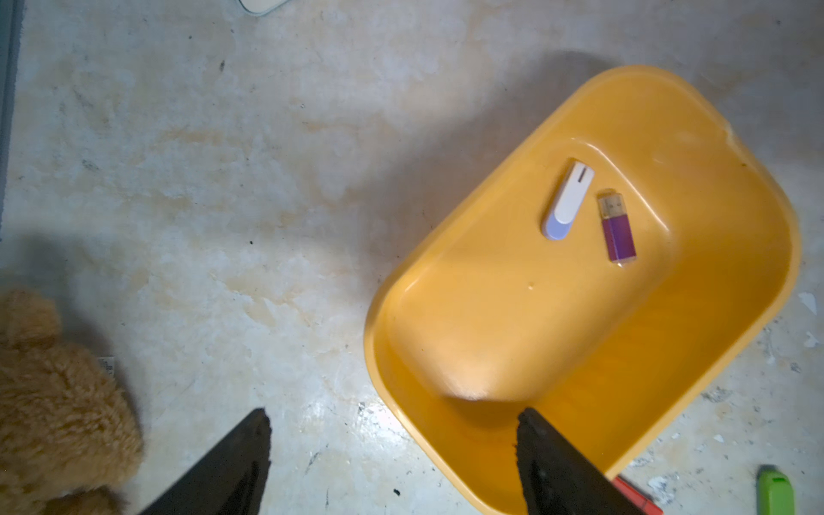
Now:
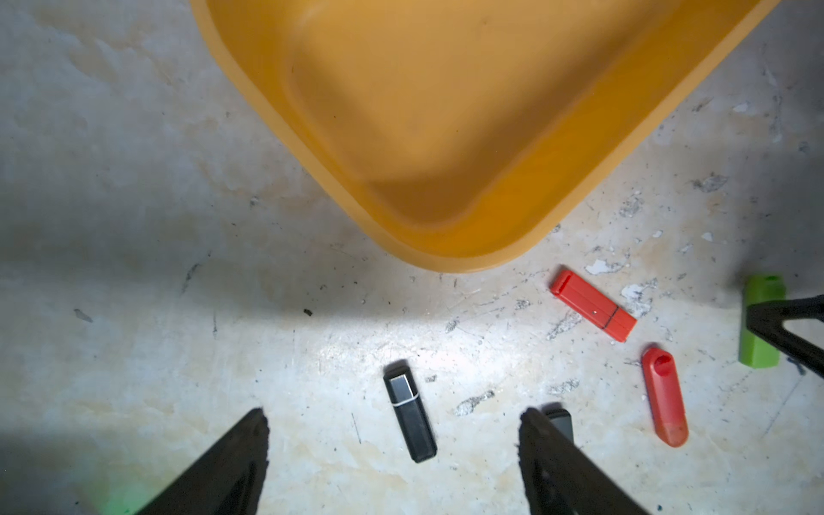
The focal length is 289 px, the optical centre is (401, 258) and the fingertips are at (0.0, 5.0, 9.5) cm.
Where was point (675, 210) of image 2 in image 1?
[689, 416]
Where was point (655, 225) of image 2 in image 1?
[673, 429]
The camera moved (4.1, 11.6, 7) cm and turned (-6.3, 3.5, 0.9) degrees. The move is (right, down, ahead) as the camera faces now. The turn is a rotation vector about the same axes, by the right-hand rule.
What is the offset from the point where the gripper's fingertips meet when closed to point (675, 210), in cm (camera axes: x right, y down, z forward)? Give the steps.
Match in image 1: (689, 416)
Lens distortion: small, but non-square pixels can throw off triangulation
Depth by eye ≈ 18.3 cm
Right of the camera ≈ 17.5 cm
Down from the camera ≈ -2.9 cm
Offset = (right, down, depth) - fingertips = (17.5, -2.9, 18.3) - (0.0, 5.0, 9.5) = (17.5, -7.9, 8.8) cm
Between the fingers? no
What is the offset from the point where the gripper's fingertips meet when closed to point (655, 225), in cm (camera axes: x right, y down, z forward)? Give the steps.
Match in image 1: (673, 429)
Lens distortion: small, but non-square pixels can throw off triangulation
Depth by eye ≈ 18.4 cm
Right of the camera ≈ 16.3 cm
Down from the camera ≈ -2.0 cm
Offset = (right, down, depth) - fingertips = (16.3, -2.0, 18.4) - (0.0, 5.0, 9.5) = (16.3, -7.0, 8.9) cm
Between the fingers? no
